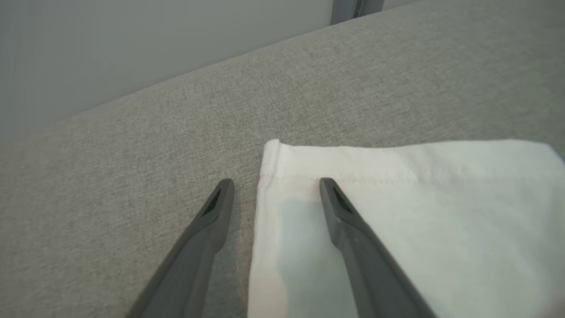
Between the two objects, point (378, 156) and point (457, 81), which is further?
point (457, 81)

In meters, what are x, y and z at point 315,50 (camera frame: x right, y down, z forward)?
(0.025, -0.075, 0.159)

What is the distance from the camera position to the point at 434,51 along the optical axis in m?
0.146

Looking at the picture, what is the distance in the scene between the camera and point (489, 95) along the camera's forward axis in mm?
125

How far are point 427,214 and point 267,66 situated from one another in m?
0.132

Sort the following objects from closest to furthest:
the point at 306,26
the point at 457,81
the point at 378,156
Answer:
the point at 378,156 → the point at 457,81 → the point at 306,26

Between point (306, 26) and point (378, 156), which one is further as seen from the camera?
point (306, 26)

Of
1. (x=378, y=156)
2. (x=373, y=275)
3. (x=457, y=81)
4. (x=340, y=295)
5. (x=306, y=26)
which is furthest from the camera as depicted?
(x=306, y=26)

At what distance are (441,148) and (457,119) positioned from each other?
29 millimetres

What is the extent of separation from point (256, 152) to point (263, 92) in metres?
0.046

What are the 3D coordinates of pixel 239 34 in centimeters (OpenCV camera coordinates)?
(-7.0, -20.3, 37.1)

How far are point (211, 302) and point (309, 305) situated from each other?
0.044 meters

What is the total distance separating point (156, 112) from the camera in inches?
5.93

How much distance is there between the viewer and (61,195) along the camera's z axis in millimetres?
128

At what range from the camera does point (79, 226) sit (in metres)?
0.117

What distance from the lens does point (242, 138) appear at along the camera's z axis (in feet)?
0.426

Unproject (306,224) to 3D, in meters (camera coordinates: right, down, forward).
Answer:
(0.012, 0.033, 0.100)

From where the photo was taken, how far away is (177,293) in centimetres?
5.5

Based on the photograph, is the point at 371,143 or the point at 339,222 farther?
the point at 371,143

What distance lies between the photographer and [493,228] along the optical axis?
0.091 metres

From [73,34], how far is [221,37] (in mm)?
209

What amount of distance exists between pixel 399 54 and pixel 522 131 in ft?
0.274

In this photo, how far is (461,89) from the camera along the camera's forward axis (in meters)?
0.129
